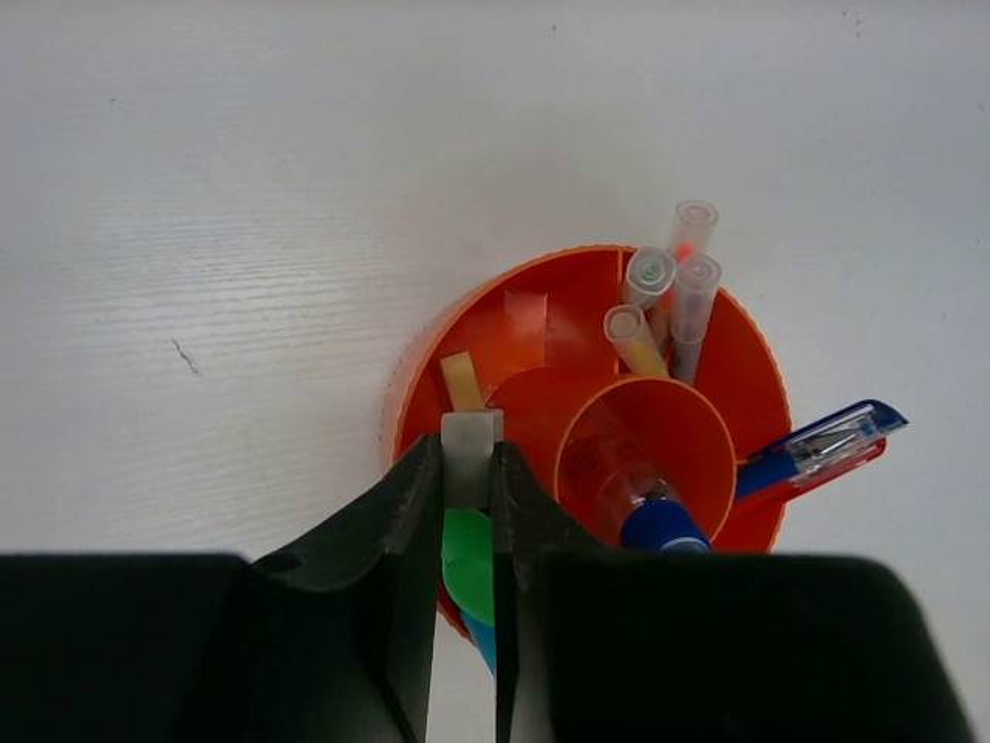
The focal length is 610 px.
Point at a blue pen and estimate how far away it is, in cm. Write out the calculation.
Pixel: (851, 432)
Opposite edges: (805, 427), (827, 471)
Apparent size = √((827 - 805)² + (471 - 427)²) = 49 px
Physical size ≈ 1.7 cm
Distance from the camera = focal length × physical size / apparent size = 610 × 1.7 / 49 = 21.2 cm
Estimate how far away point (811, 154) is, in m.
0.335
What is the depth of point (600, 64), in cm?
29.9
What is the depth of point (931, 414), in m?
0.364
